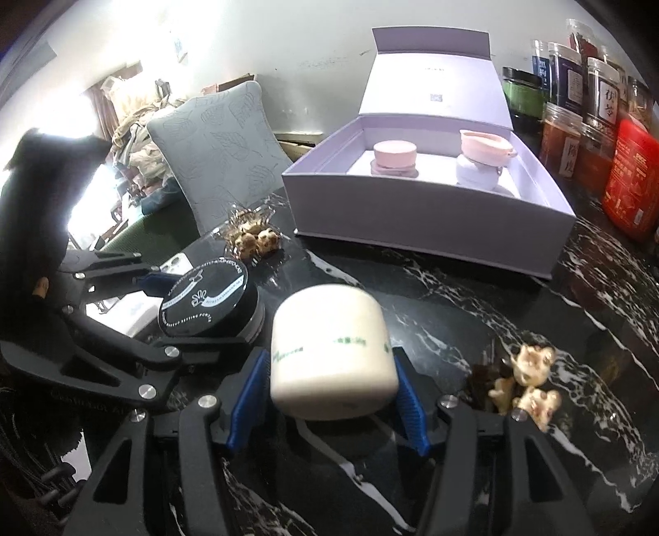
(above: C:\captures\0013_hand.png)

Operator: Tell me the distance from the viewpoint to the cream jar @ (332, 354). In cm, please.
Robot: 8.6 cm
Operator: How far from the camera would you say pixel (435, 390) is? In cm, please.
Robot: 8.0 cm
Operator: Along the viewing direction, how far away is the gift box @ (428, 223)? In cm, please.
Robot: 16.5 cm
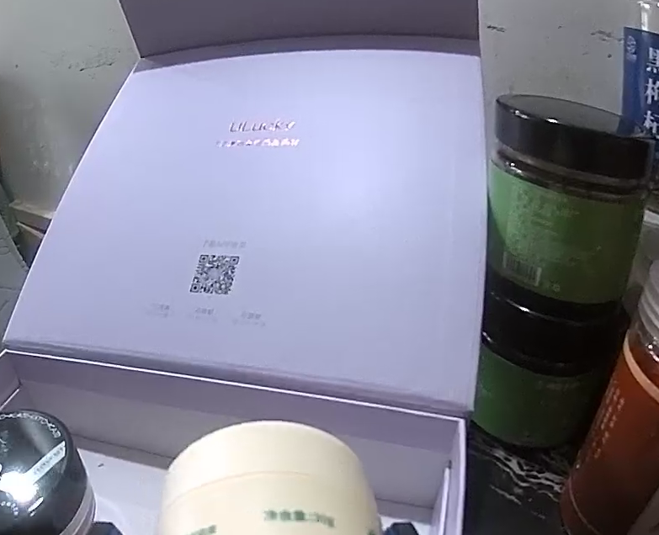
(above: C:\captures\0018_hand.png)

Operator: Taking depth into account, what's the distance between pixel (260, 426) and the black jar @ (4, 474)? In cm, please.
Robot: 11.3 cm
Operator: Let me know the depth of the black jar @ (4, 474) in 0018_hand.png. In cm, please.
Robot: 14.2 cm
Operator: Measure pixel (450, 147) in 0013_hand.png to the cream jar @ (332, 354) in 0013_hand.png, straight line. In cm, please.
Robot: 34.7 cm
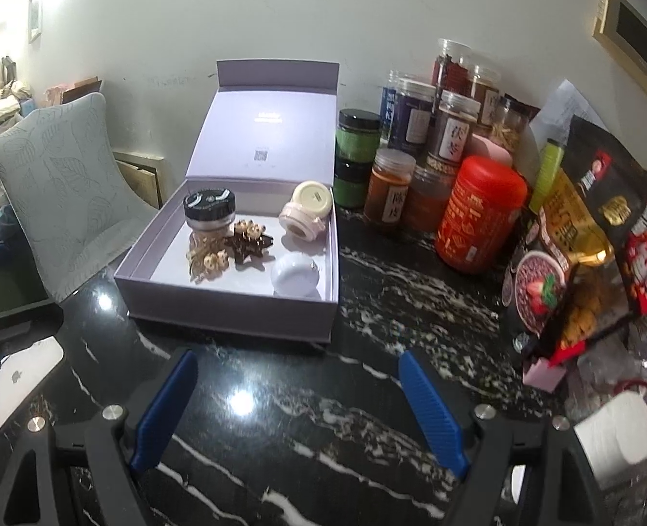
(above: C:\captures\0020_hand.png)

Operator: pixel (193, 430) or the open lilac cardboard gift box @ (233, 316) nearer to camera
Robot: Pixel (193, 430)
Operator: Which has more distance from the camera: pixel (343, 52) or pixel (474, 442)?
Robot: Pixel (343, 52)
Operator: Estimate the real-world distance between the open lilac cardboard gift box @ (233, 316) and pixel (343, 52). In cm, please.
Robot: 52.0 cm
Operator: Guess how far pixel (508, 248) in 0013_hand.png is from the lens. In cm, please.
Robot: 14.7 cm
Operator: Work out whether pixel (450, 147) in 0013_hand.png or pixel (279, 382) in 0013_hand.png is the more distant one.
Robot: Pixel (450, 147) in 0013_hand.png
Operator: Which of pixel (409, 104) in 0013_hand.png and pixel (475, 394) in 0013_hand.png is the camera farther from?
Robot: Pixel (409, 104) in 0013_hand.png
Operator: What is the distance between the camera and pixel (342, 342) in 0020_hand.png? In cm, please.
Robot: 29.9 cm
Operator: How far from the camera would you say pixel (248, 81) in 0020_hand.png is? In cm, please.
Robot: 47.8 cm
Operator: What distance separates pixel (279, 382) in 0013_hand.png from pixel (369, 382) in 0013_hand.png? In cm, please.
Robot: 3.3 cm
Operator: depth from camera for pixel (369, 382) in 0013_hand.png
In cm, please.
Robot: 8.1 cm
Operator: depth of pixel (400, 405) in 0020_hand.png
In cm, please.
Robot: 25.0 cm
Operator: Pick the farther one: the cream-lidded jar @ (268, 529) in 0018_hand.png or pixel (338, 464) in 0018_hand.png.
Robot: Pixel (338, 464) in 0018_hand.png
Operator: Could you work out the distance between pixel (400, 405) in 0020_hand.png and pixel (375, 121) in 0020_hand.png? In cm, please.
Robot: 38.6 cm
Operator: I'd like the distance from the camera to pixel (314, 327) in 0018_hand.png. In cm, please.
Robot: 20.3 cm
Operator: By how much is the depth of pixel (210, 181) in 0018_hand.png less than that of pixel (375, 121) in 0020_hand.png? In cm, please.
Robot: 16.4 cm
